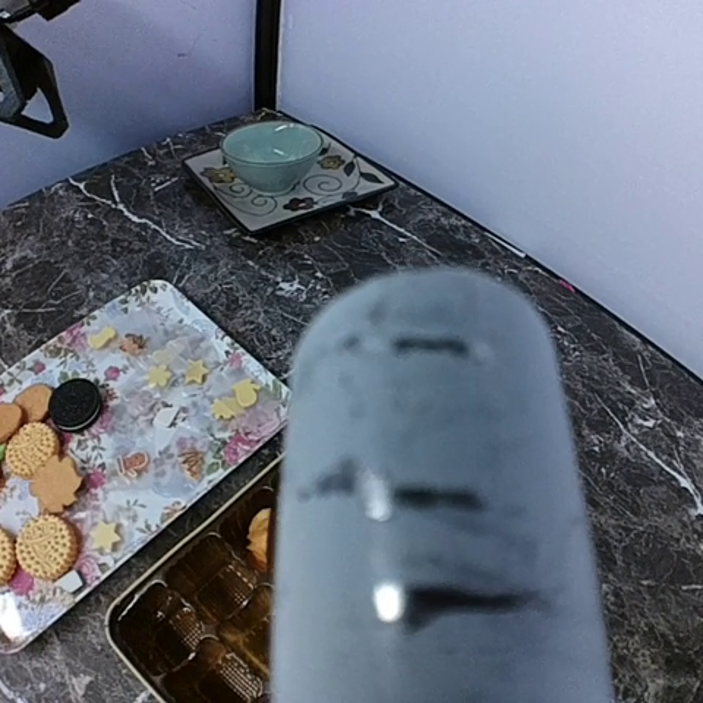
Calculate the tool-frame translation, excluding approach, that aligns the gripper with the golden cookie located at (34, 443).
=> To center the golden cookie located at (34, 443) on the tool axis, the gripper moves 29.2 centimeters to the left and 10.3 centimeters down.
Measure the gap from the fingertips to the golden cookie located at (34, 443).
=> The distance from the fingertips to the golden cookie located at (34, 443) is 35.6 centimeters.
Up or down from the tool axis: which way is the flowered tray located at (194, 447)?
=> In the gripper frame, the vertical direction toward the flowered tray located at (194, 447) is down.
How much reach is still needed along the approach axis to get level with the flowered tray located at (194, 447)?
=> Only counting the approach direction, the flowered tray located at (194, 447) is forward of the fingertip plane by 21.5 centimeters.
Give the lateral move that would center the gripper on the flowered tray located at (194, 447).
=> With respect to the gripper tips, the lateral displacement of the flowered tray located at (194, 447) is 16.8 centimeters to the left.
